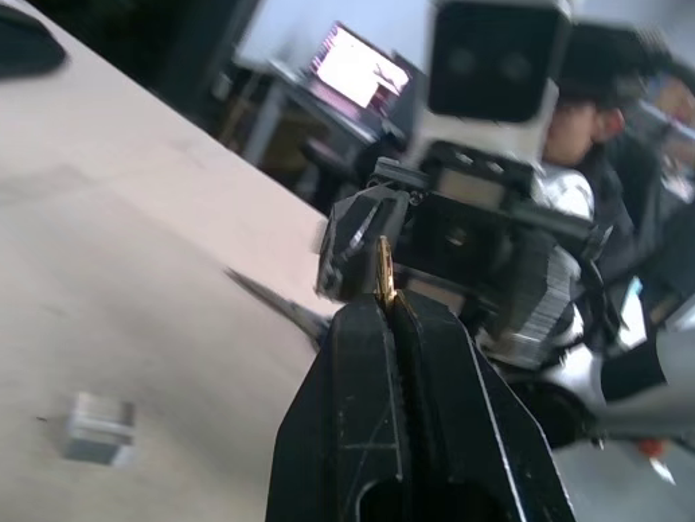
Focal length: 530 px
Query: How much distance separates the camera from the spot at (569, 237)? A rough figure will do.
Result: About 0.17 meters.
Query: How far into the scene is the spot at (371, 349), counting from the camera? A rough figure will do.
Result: About 0.07 meters.
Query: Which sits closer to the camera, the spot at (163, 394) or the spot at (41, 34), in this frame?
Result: The spot at (163, 394).
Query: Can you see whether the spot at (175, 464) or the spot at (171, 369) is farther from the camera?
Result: The spot at (171, 369).
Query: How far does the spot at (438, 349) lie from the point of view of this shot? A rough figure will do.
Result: About 0.07 meters.
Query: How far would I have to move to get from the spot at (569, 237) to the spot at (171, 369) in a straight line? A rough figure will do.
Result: About 0.26 meters.
